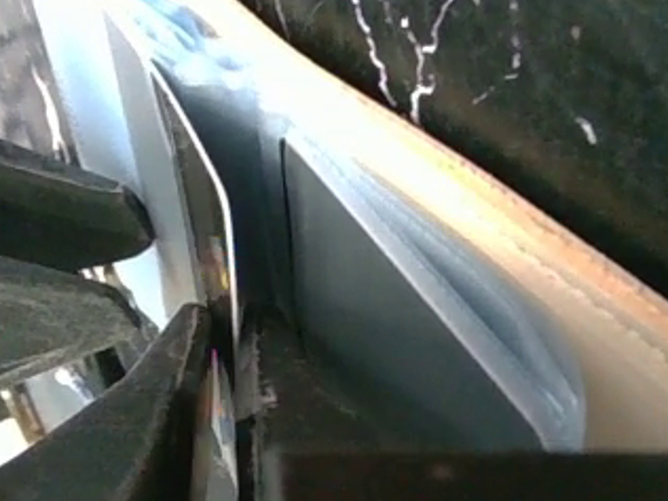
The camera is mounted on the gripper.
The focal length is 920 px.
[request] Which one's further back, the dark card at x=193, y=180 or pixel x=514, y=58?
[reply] the dark card at x=193, y=180
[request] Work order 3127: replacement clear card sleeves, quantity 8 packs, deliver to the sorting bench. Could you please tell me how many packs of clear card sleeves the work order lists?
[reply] The work order lists 8 packs of clear card sleeves.
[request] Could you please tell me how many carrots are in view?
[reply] None
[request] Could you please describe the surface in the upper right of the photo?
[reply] Black with white, marble-like veins
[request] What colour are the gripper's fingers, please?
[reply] Black
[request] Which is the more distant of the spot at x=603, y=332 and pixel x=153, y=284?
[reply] pixel x=153, y=284
